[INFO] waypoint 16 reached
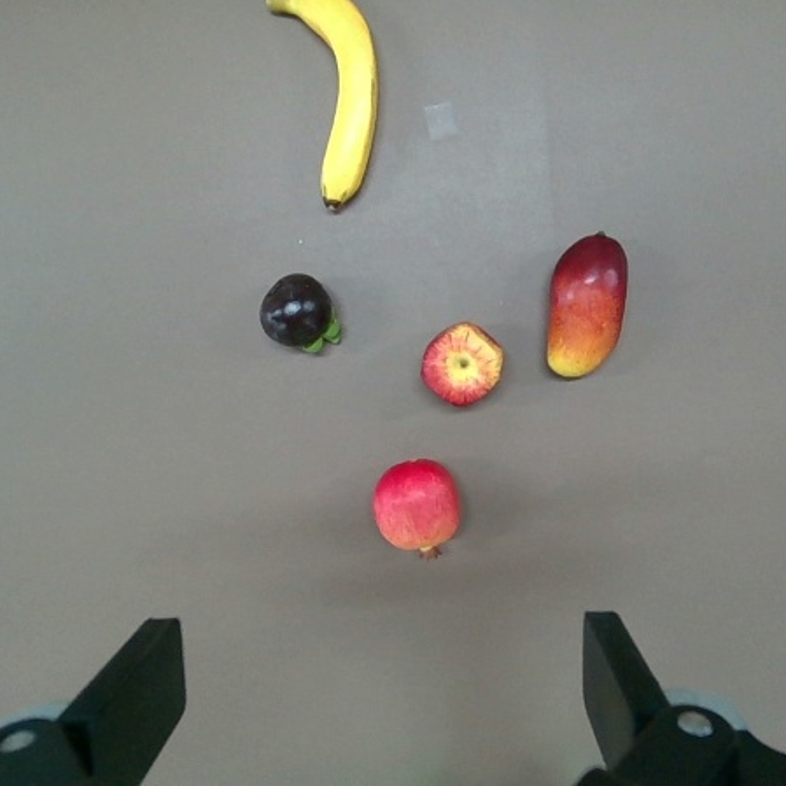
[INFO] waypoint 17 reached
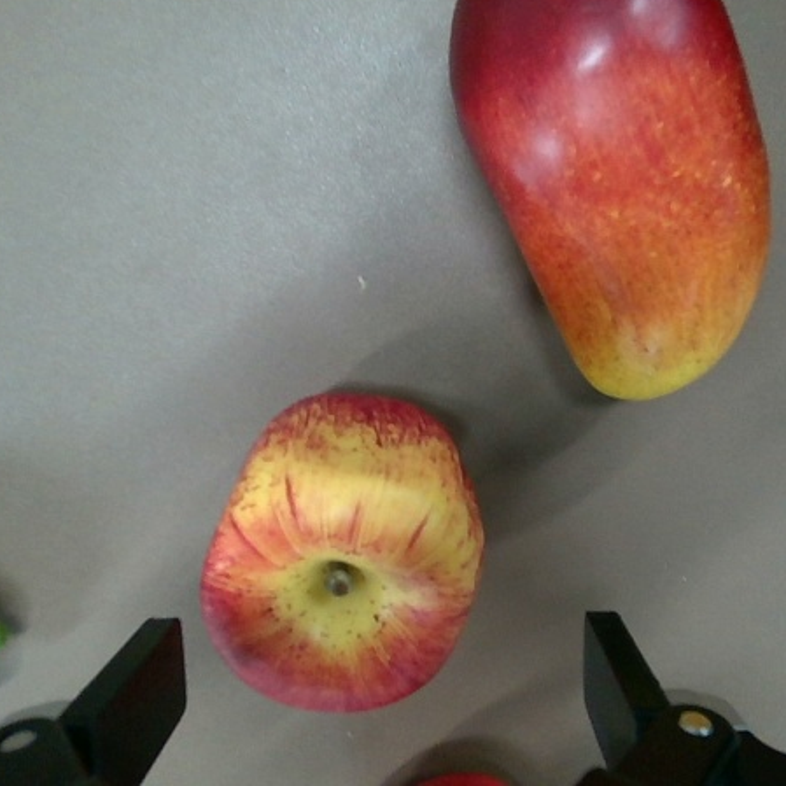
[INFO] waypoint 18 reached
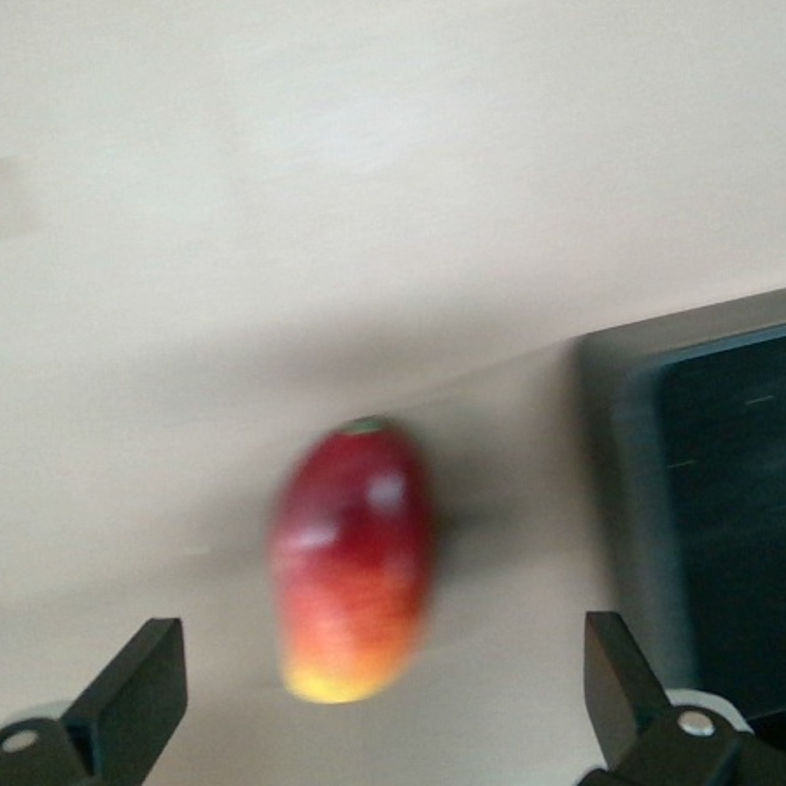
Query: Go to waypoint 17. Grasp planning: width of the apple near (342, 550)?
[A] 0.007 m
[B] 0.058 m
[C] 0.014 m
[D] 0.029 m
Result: [B]
